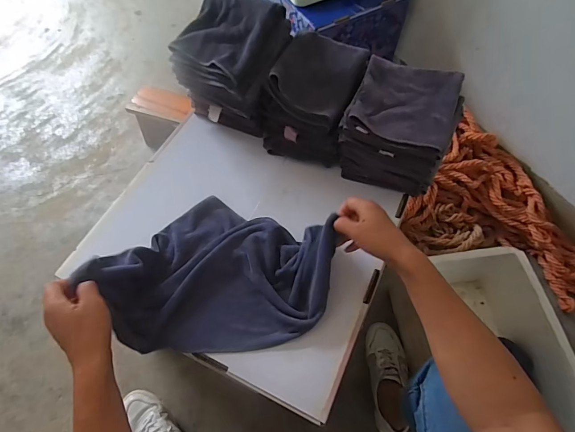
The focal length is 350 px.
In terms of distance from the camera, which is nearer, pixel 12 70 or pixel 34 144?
pixel 34 144

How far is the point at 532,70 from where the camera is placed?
3.403 feet

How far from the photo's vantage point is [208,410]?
32.86 inches

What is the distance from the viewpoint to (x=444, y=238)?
992mm

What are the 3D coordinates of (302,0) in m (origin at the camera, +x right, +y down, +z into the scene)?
(0.045, -0.633, 1.037)

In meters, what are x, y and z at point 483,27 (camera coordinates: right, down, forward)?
(0.562, -0.539, 1.009)

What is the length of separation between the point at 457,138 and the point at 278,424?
0.910 m

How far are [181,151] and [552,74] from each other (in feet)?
3.364

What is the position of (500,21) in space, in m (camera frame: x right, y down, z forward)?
(0.588, -0.538, 0.975)

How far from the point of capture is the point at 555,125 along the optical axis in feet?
3.505

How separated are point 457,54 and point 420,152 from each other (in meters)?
0.760

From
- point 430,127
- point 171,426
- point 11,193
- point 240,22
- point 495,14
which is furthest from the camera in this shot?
point 11,193

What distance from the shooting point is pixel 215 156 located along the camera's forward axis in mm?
746

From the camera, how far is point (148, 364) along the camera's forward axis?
2.955 feet

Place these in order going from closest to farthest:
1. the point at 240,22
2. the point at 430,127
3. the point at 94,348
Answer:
the point at 94,348 → the point at 430,127 → the point at 240,22

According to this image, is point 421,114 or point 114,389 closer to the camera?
point 114,389

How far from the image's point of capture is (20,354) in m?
0.927

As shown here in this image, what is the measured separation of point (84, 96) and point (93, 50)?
314 mm

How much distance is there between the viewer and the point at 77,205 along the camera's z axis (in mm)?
1154

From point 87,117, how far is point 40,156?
8.86 inches

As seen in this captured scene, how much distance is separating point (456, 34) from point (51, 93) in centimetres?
153.1

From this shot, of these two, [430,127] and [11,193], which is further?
[11,193]

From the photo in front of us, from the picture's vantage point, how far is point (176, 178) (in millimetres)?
719
